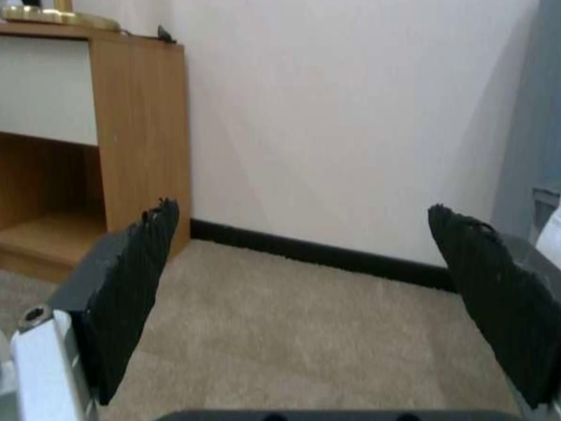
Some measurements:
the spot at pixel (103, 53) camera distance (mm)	589
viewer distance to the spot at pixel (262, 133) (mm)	863
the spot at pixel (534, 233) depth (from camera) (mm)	496
